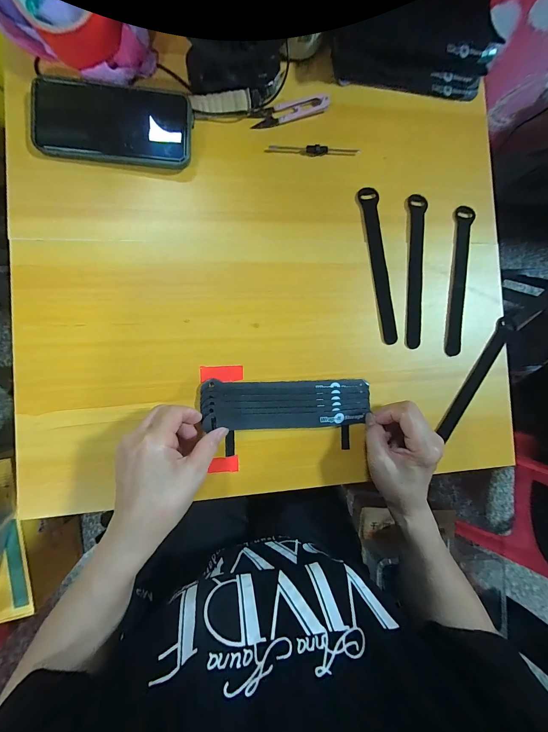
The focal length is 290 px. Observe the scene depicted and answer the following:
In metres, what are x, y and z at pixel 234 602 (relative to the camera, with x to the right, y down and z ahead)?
(-0.035, 0.209, 0.257)

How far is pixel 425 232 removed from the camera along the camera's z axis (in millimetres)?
366

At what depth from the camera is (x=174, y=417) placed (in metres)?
0.269

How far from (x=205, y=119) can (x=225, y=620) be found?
51.4 cm

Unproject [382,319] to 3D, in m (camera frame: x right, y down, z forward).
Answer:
(0.137, -0.058, 0.356)

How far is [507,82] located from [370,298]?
46.7 centimetres

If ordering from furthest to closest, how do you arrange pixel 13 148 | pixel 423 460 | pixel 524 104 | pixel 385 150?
pixel 524 104 > pixel 385 150 > pixel 13 148 > pixel 423 460

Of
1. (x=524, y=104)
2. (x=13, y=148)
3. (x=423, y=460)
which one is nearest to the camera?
(x=423, y=460)

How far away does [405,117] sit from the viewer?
14.21 inches

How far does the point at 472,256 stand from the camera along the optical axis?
37.1cm

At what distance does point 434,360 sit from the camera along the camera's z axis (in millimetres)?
364

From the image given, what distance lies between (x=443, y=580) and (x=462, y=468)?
0.149 metres

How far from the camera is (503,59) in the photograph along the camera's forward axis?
43.3cm

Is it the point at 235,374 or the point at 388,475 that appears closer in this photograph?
the point at 388,475

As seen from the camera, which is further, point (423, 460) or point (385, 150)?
point (385, 150)

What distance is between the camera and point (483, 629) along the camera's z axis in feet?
1.046

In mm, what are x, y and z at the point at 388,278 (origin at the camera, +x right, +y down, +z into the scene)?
(145, -111, 358)

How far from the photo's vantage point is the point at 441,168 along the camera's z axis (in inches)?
14.58

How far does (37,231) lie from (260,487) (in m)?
0.385

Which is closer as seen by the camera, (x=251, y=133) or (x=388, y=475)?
(x=388, y=475)

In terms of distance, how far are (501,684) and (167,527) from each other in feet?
1.437

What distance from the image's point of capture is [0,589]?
613 millimetres

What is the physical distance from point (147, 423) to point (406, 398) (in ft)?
0.976
